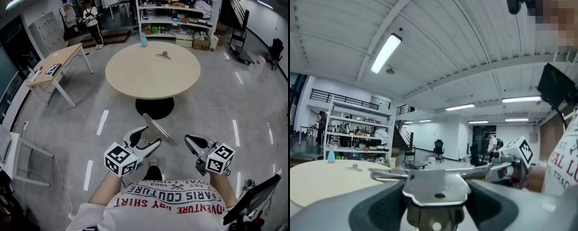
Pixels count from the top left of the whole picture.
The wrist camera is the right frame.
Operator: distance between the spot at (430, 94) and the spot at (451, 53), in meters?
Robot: About 1.74 m.
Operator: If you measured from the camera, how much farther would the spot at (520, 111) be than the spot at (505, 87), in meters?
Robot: About 1.08 m.
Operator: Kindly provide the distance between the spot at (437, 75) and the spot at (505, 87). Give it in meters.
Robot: About 1.92 m.
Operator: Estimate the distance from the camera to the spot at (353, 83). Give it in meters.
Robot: About 2.42 m.
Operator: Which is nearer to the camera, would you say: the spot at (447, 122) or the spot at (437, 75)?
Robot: The spot at (437, 75).
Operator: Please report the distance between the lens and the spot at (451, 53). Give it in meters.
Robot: About 1.71 m.
